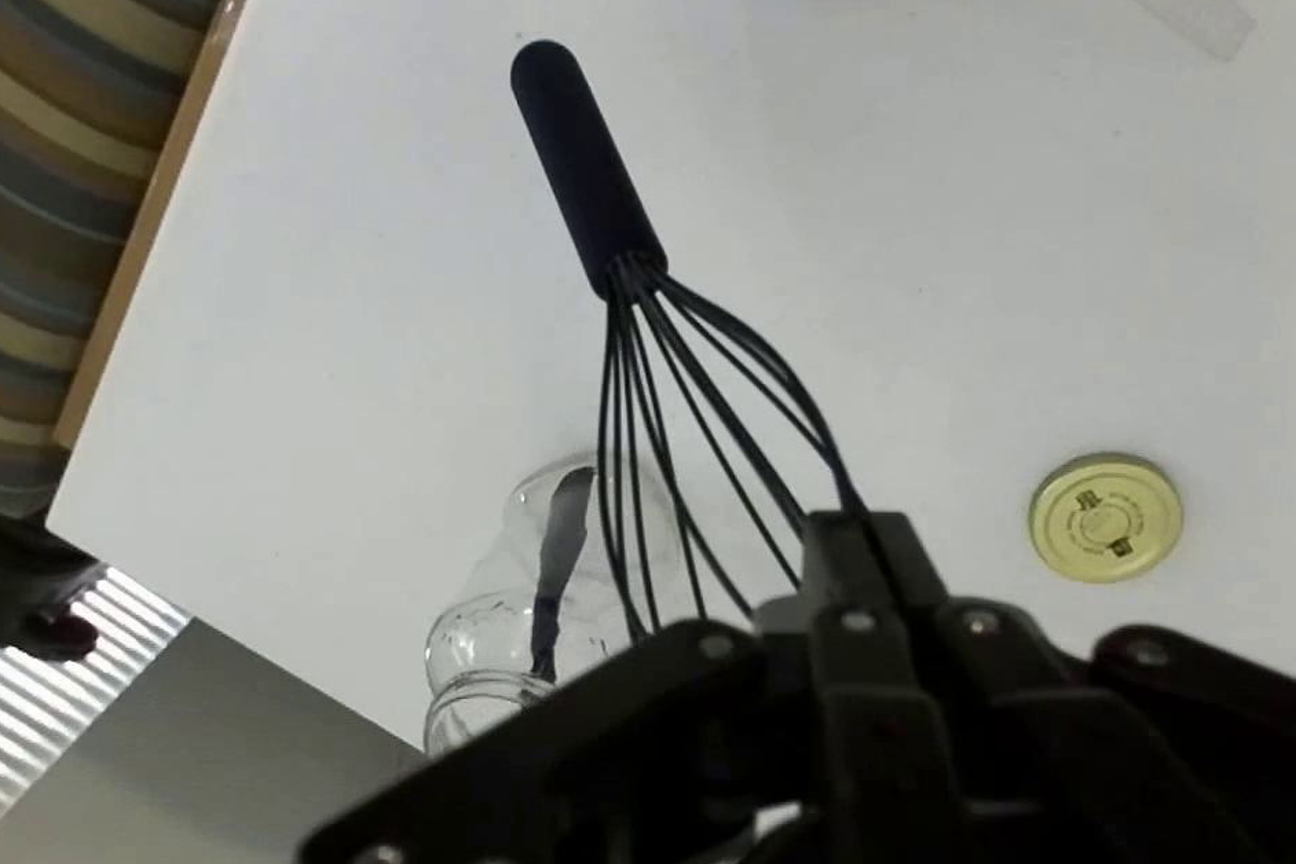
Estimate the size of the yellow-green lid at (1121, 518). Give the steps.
True size ≈ 6.8 cm
Endpoints: (1029, 518), (1182, 518)
Size in the image = 1182 - 1029 = 153 px
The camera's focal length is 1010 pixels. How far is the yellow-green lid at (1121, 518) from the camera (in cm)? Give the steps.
Distance = focal length * true size / size in the image = 1010 * 6.8 / 153 = 44.9 cm
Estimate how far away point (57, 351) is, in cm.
60.1
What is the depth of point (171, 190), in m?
0.49
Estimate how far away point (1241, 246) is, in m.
0.42
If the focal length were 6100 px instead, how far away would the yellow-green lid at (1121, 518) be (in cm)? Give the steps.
Distance = focal length * true size / size in the image = 6100 * 6.8 / 153 = 271.1 cm
